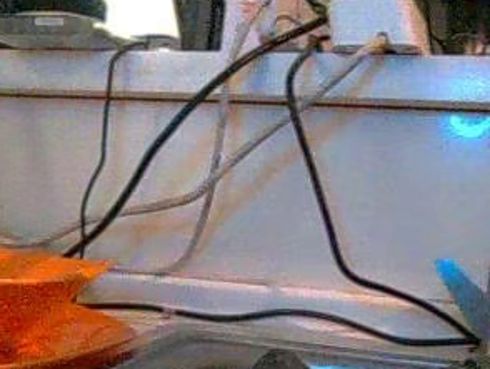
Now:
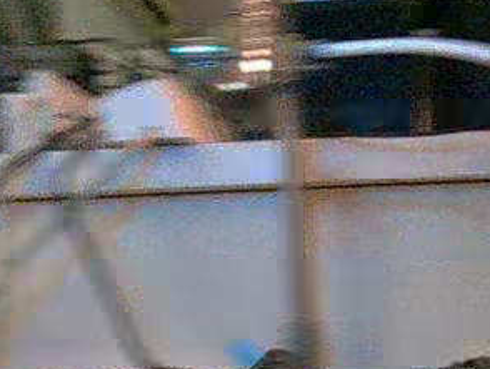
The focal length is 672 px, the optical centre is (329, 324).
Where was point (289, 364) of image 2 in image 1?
on the gripper
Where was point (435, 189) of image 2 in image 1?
out of view
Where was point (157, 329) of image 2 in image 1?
[355, 244]
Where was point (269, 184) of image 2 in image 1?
out of view
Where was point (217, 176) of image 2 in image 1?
[440, 90]
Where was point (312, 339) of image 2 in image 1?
out of view
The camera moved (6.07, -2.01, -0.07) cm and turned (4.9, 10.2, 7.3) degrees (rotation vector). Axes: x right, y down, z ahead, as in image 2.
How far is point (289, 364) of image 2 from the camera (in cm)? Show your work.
Match in image 1: it moves with the camera, so can't triangulate
Depth ≈ 10.0 cm
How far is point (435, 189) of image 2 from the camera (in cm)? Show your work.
Match in image 1: out of view, so can't triangulate
Depth ≈ 54.5 cm
